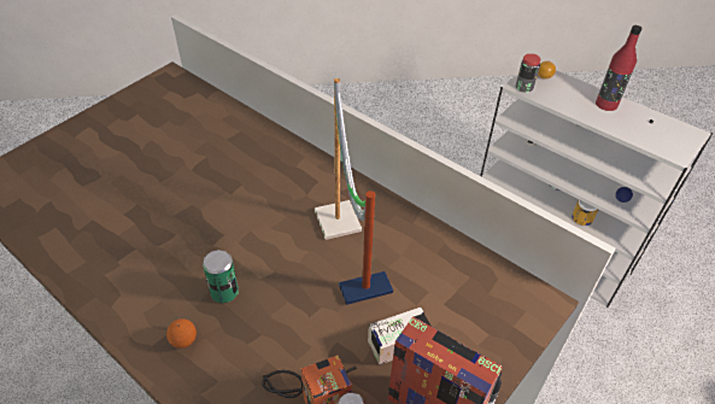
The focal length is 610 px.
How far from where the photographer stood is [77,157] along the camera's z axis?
5.710 feet

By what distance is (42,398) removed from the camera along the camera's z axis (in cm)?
221.1

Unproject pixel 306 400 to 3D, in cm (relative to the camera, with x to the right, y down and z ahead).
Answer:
(-10.1, 39.8, 121.6)

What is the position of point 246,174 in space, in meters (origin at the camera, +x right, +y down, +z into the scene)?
(-0.311, -0.078, 1.705)

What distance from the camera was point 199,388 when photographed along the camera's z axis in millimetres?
1260

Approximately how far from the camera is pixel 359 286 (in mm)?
1432

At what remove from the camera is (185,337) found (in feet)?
4.23

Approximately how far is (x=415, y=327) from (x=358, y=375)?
251 millimetres

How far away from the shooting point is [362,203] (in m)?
1.27

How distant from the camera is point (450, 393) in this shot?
1094mm

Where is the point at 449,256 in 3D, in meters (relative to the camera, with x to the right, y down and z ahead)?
(0.224, 0.134, 1.519)

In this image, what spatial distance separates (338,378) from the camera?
114.5 centimetres

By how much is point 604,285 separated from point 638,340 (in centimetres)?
26.1

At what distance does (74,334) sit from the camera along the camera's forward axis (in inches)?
94.48
